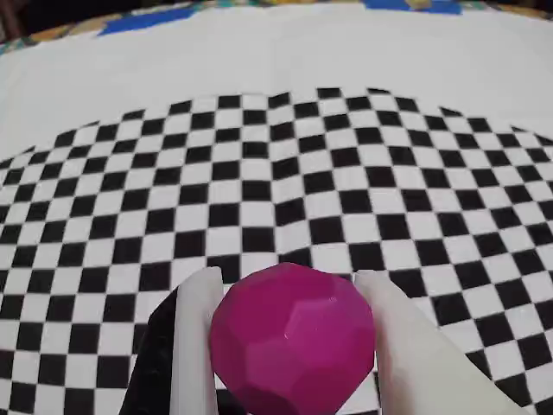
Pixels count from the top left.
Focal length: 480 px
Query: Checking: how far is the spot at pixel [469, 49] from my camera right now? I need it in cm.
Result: About 44.6 cm
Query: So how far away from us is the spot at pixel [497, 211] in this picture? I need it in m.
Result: About 0.290 m
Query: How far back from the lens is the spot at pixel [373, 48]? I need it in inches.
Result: About 17.0 in
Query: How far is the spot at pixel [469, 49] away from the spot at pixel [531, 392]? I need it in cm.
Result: About 36.0 cm
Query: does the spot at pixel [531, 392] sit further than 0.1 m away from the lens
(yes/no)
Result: Yes
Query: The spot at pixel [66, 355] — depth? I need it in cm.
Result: About 21.1 cm
